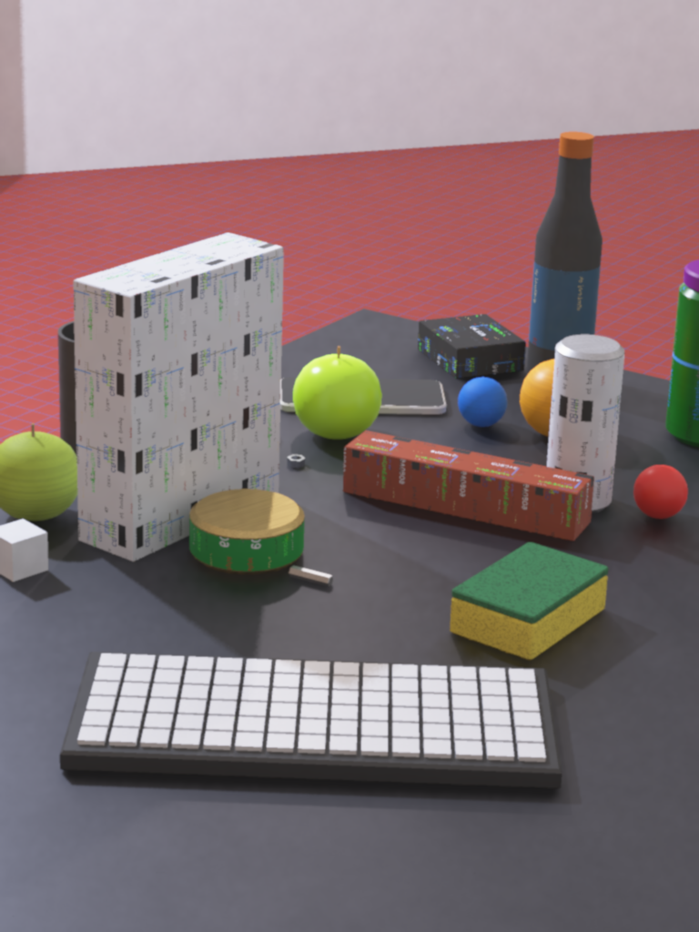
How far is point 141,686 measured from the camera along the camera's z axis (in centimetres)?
128.6

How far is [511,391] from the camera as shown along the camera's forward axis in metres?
1.851

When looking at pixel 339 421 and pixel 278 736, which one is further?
pixel 339 421

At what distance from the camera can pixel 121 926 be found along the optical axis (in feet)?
3.542

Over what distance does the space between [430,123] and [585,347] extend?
4.138 meters

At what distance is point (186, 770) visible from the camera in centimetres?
121.8

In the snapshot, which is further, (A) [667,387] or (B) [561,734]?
(A) [667,387]

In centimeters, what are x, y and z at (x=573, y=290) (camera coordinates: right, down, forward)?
(20.1, -15.7, 181.6)

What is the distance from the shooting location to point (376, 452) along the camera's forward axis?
1600mm

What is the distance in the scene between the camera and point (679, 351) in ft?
5.651

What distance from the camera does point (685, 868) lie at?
1.147 meters

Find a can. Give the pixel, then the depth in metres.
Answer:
(247,531), 1.466 metres

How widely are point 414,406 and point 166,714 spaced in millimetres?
592

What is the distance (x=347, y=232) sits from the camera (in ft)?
15.822

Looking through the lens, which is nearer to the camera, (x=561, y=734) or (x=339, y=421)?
(x=561, y=734)

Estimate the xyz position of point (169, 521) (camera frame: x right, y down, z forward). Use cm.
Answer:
(-13.4, 4.1, 151.4)

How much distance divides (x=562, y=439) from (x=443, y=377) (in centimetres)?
31.8

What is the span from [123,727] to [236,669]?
10.0 cm
